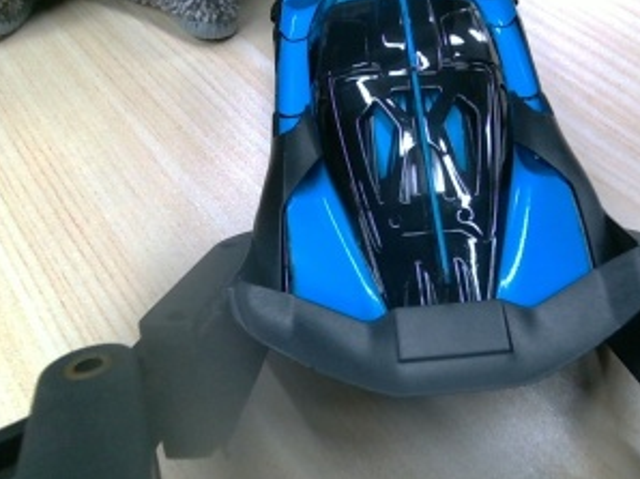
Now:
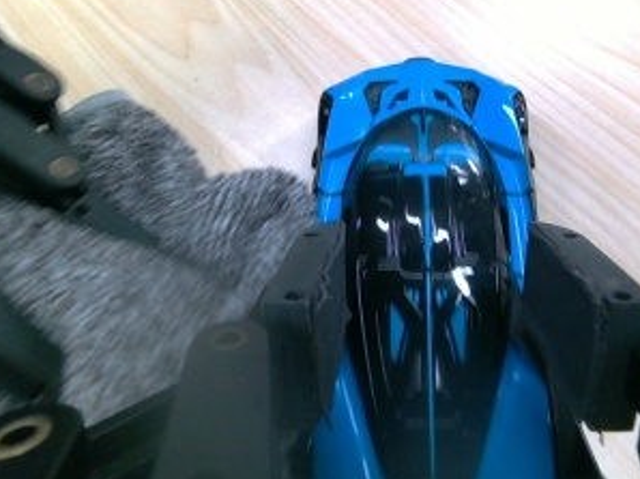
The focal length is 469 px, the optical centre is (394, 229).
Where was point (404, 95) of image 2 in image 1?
out of view
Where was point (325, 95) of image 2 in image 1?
out of view
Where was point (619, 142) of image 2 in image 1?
[630, 12]
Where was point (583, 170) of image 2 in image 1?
[592, 38]
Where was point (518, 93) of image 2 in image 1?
out of view
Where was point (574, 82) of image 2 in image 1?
out of view
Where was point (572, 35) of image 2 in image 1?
out of view
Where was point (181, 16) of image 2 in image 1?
out of view
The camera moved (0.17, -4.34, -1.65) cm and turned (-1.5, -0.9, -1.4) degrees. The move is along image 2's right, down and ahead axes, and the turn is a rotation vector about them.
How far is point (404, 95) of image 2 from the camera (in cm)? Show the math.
Match in image 1: out of view, so can't triangulate
Depth ≈ 14.5 cm
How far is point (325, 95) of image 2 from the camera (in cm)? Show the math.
Match in image 1: out of view, so can't triangulate
Depth ≈ 15.1 cm
